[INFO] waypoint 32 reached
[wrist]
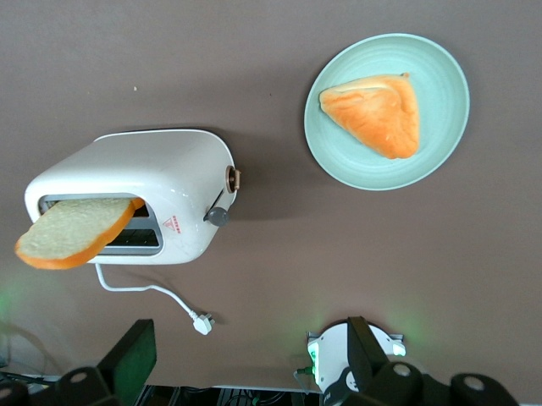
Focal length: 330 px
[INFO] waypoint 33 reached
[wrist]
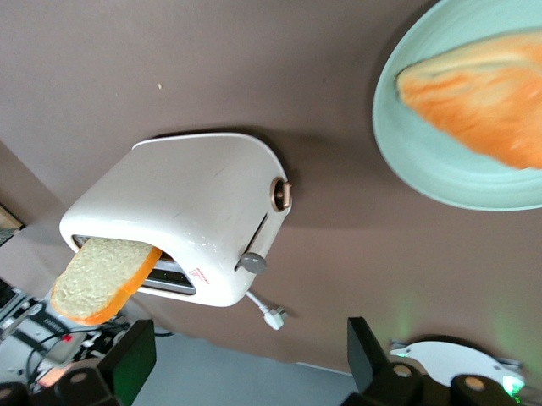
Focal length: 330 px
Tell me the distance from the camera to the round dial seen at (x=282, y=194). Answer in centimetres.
roughly 36.1 centimeters
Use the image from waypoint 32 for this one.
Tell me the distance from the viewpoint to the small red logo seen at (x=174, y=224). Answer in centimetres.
roughly 36.8 centimeters
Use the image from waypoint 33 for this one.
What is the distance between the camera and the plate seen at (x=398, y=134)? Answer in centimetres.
roughly 30.5 centimeters
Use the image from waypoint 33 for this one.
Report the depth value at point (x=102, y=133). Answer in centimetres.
roughly 47.5 centimeters
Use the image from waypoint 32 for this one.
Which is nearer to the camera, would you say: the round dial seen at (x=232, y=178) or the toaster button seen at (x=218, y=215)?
the toaster button
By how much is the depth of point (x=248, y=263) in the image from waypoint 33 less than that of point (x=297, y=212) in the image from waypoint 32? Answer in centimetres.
23.3 centimeters
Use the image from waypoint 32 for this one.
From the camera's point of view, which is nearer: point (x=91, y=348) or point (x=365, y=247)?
point (x=365, y=247)
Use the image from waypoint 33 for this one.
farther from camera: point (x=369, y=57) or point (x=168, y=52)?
point (x=168, y=52)
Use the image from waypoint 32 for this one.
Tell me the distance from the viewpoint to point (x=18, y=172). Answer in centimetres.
roughly 56.7 centimeters
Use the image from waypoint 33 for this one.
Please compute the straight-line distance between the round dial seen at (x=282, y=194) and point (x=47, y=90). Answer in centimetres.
roughly 37.3 centimeters
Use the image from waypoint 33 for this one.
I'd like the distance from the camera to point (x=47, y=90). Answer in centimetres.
roughly 45.4 centimeters
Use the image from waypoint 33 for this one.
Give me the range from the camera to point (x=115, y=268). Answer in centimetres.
roughly 32.0 centimeters
